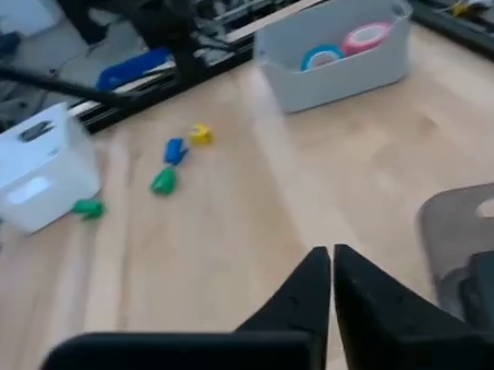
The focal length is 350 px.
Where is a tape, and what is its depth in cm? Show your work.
Position in the image: (323, 55)
Opposite edges: (302, 61), (338, 49)
Size in pixels = sqrt((338 - 302)^2 + (61 - 49)^2) = 38 px
Actual size: about 5.1 cm
Distance from the camera = focal length * actual size / size in pixels = 350 * 5.1 / 38 = 47.0 cm
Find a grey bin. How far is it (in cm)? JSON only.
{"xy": [318, 26], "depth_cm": 52.5}
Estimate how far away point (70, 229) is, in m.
0.472
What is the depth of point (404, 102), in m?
0.431
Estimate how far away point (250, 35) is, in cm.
69.2
